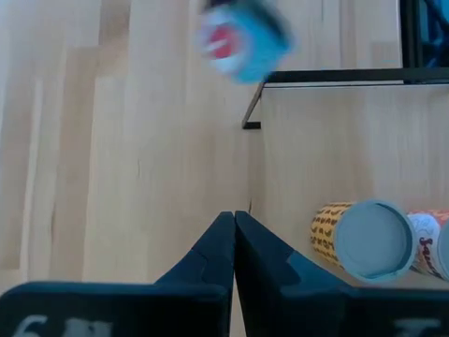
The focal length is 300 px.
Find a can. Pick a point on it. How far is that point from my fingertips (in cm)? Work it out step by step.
Where the fingertips would meet: pixel (231, 224), depth ~ 11.0 cm
Can: pixel (364, 238), depth ~ 23.8 cm
Forward = object depth - fingertip depth = 23.8 - 11.0 = 12.8 cm
Right of the fingertips ~ 11.7 cm
Down from the fingertips ~ 3.4 cm
Straight-line distance = sqrt(forward**2 + right**2 + down**2) = sqrt(12.8**2 + 11.7**2 + 3.4**2) = 17.7 cm
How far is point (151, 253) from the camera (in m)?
0.437
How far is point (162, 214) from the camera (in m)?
0.442
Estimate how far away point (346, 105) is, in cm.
30.3
